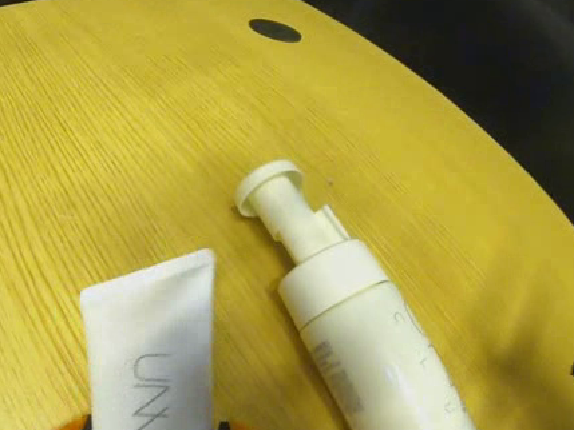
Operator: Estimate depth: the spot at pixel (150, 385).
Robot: ~12.3 cm
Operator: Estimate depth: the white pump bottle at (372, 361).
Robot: ~15.6 cm
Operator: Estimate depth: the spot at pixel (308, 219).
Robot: ~20.2 cm
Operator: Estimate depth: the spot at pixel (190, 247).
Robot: ~20.6 cm
